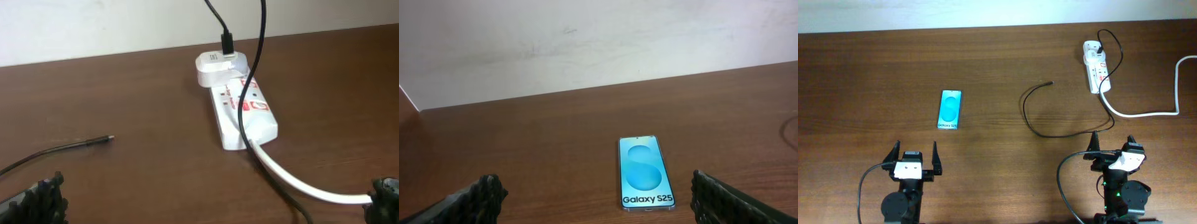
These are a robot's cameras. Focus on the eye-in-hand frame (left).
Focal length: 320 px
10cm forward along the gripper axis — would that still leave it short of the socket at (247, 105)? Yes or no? Yes
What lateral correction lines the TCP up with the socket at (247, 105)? Right: 0.032m
